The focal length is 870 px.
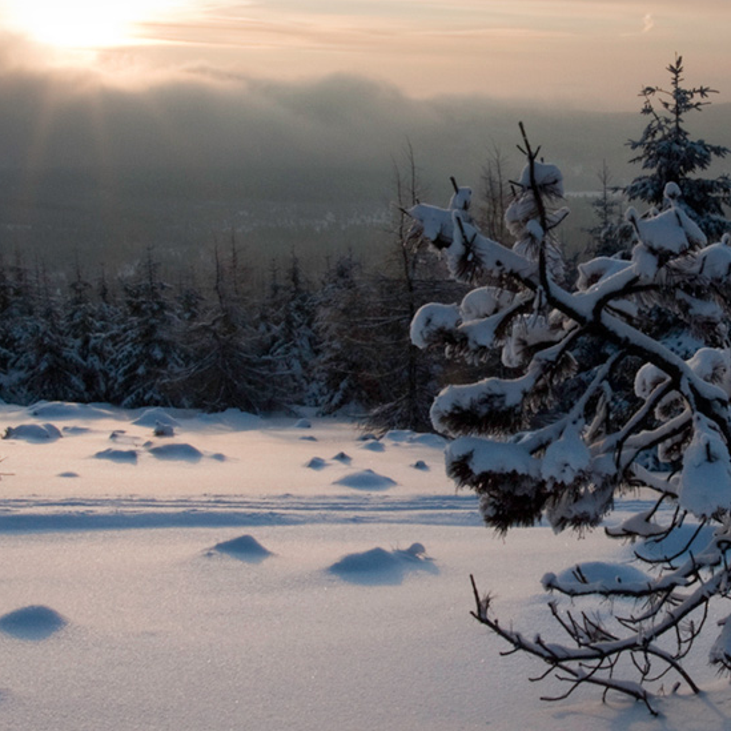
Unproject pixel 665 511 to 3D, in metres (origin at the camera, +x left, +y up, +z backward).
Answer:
(-3.23, -1.57, -9.44)

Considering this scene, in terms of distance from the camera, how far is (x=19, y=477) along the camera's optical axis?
10652mm

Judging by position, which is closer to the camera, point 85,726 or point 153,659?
point 85,726

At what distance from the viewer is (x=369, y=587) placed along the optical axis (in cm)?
604

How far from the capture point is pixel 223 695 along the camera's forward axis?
416 centimetres

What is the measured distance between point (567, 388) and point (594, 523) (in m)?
20.5

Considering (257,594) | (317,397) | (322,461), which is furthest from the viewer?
(317,397)

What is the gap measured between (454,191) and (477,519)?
666 centimetres

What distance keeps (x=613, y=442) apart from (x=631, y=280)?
736 millimetres

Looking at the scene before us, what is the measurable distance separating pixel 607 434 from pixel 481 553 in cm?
356

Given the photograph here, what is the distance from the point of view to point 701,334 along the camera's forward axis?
350 cm

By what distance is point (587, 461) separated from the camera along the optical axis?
344 cm

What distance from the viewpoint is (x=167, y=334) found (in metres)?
37.1

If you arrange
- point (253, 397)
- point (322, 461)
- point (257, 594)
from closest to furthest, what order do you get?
point (257, 594) → point (322, 461) → point (253, 397)

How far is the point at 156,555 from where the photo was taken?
6.88 m

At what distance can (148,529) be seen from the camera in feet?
26.4

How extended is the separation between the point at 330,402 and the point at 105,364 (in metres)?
12.0

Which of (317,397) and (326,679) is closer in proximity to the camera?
(326,679)

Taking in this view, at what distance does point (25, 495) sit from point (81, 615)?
14.6 feet

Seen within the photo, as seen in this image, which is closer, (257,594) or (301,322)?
(257,594)

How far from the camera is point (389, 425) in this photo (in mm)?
25111

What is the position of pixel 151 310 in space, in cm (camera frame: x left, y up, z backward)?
(932, 239, -3803)

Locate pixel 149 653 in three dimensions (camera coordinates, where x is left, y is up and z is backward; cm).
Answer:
(113, -151, -469)
